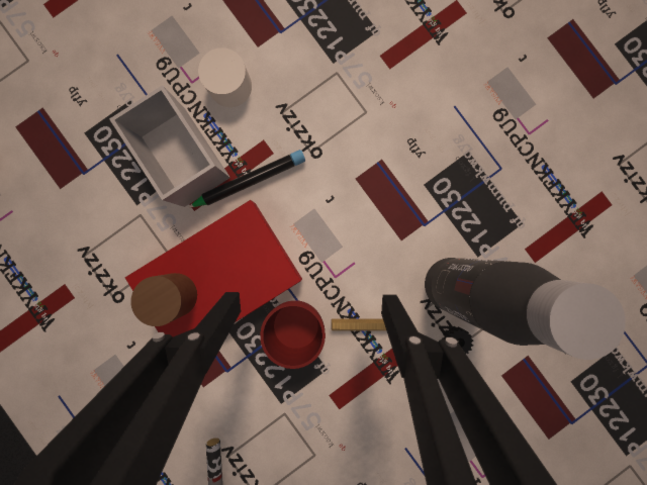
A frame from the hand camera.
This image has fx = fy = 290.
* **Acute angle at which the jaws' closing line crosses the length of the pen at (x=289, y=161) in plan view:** 25 degrees
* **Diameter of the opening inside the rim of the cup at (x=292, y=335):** 1.6 in
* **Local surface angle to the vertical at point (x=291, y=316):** 90 degrees
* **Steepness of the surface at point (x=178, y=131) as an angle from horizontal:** 0 degrees
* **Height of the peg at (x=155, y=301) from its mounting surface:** 1.0 in
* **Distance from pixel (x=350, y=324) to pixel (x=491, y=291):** 4.3 in
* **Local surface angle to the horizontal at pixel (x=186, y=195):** 90 degrees
